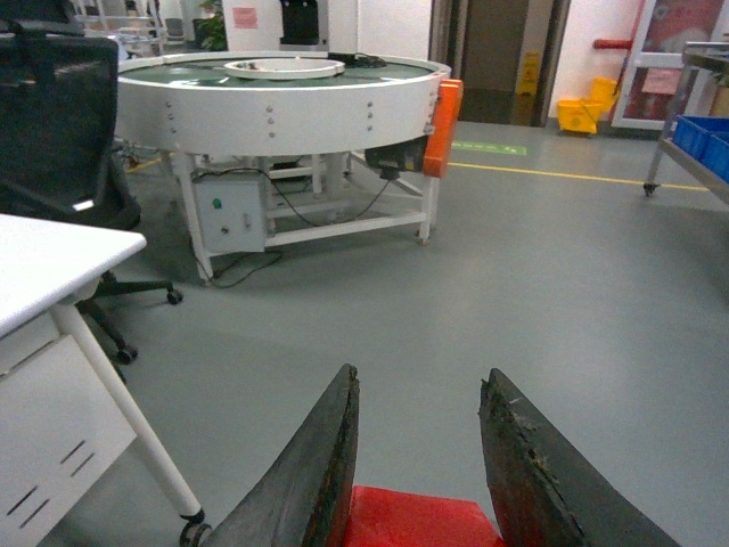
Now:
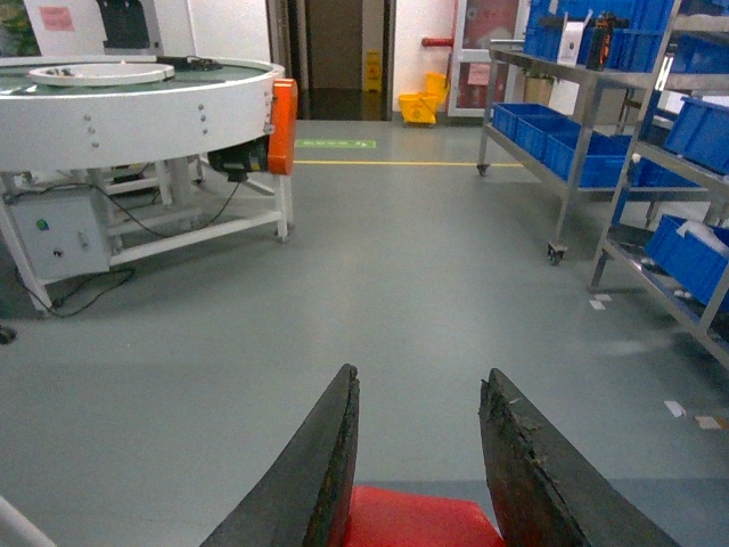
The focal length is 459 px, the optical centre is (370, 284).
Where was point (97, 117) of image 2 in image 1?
[277, 109]
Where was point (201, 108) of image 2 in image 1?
[369, 105]
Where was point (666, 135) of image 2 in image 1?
out of view
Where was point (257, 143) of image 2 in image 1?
[415, 142]
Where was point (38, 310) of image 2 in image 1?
[201, 279]
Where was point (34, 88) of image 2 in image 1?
[226, 80]
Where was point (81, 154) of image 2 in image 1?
[259, 142]
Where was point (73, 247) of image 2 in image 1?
[238, 227]
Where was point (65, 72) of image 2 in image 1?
[251, 66]
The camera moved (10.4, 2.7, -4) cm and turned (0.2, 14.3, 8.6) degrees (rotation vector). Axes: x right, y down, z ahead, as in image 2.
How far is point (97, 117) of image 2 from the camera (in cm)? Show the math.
In image 1: (277, 109)
Lens distortion: small
With the camera's turn undone = (277, 109) rotated by (-0.2, -14.3, -8.6) degrees = (121, 121)
Shift in x = 121 - 97 = 24 px
Pixels from centre = 121 - 370 = -249 px
Depth = (focal length * move right - pixels from centre * move ahead) / shift = (459 * 10.4 - (-249) * (-4)) / 24 = (4773.6 - 996) / 24 = 3777.6 / 24 = 157.4 cm
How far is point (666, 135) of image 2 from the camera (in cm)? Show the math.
In image 1: out of view, so can't triangulate
Depth by eye ~ 174.0 cm
